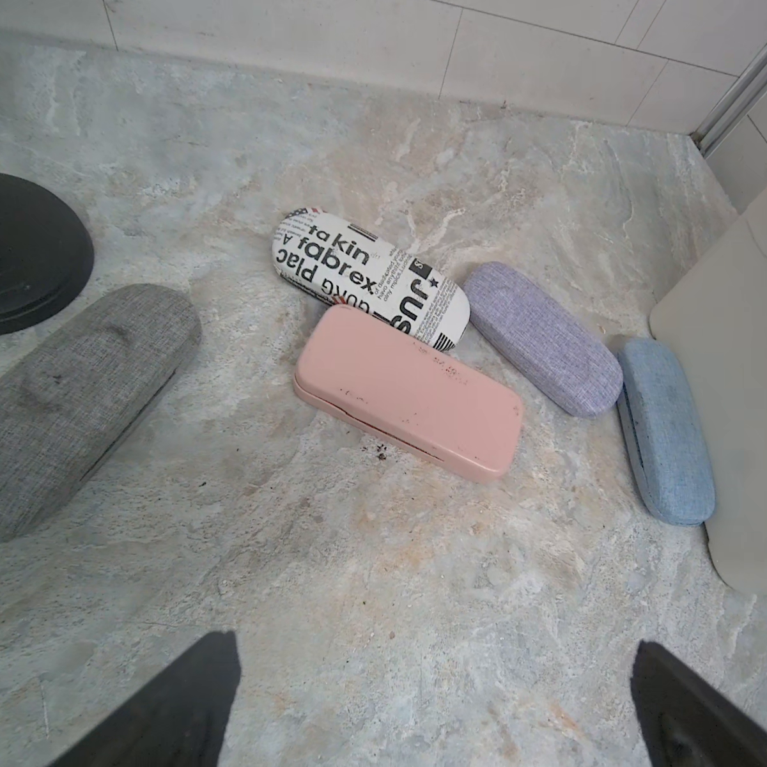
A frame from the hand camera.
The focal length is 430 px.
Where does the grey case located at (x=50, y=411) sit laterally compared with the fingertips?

Probably 20.1 centimeters left.

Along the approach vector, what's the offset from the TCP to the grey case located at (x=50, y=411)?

I'd say 13.3 centimeters.

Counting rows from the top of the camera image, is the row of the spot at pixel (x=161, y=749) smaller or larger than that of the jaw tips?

The row number is larger for the spot at pixel (x=161, y=749).

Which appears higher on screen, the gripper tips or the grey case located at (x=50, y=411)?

In the 2D image, the grey case located at (x=50, y=411) appears higher than the gripper tips.

